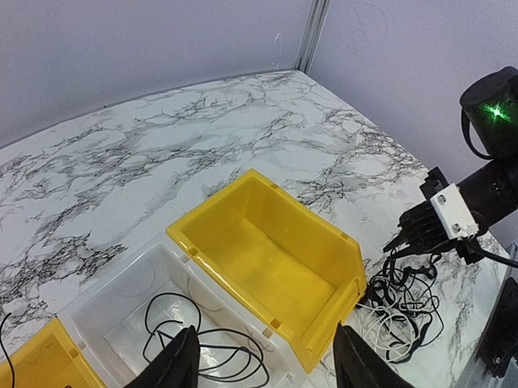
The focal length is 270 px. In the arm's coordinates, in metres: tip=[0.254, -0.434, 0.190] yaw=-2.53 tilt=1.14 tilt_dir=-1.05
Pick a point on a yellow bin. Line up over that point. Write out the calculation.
Yellow bin: pixel (290, 266)
Where the gripper would land: (231, 372)
Gap right in the picture ~ 0.063 m
Gap up in the picture ~ 0.123 m
Picture right, in the arm's axes = (cos(yaw), sin(yaw)) = (cos(-2.53), sin(-2.53)) = (-0.819, -0.574)
Picture up, in the arm's axes = (-sin(yaw), cos(yaw)) = (0.574, -0.819)
Move = gap right * picture right + gap up * picture up = 0.063 * (-0.819, -0.574) + 0.123 * (0.574, -0.819) = (0.019, -0.137) m
New position = tip + move = (0.254, -0.434) + (0.019, -0.137) = (0.273, -0.571) m
Distance to move = sqrt(0.019**2 + (-0.137)**2) = 0.138 m
Lined up before moving (within 0.02 m)? 0.138 >= 0.02, so no
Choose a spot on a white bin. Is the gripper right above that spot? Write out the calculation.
White bin: pixel (103, 319)
Where the gripper would land: (231, 372)
Gap right in the picture ~ -0.122 m
Gap up in the picture ~ 0.030 m
Picture right, in the arm's axes = (cos(yaw), sin(yaw)) = (cos(-2.53), sin(-2.53)) = (-0.819, -0.574)
Picture up, in the arm's axes = (-sin(yaw), cos(yaw)) = (0.574, -0.819)
Move = gap right * picture right + gap up * picture up = -0.122 * (-0.819, -0.574) + 0.030 * (0.574, -0.819) = (0.117, 0.045) m
New position = tip + move = (0.254, -0.434) + (0.117, 0.045) = (0.371, -0.389) m
Distance to move = sqrt(0.117**2 + 0.045**2) = 0.125 m
Lined up (within 0.02 m)? 0.125 >= 0.02, so no
